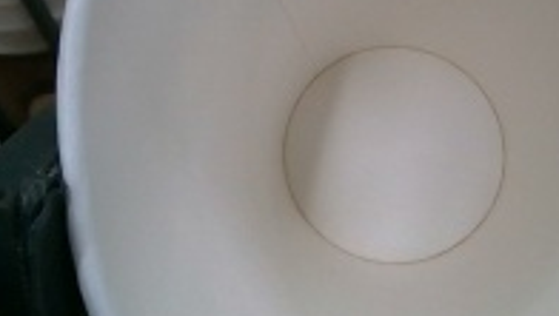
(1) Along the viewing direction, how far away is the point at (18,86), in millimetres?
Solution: 230 millimetres
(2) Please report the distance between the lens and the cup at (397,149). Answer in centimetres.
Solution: 15.7 centimetres
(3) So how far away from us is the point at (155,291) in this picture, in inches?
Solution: 3.3 inches
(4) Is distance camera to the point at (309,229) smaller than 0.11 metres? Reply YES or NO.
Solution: NO
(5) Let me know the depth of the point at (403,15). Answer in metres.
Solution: 0.142 metres
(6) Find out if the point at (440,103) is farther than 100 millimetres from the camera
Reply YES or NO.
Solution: YES
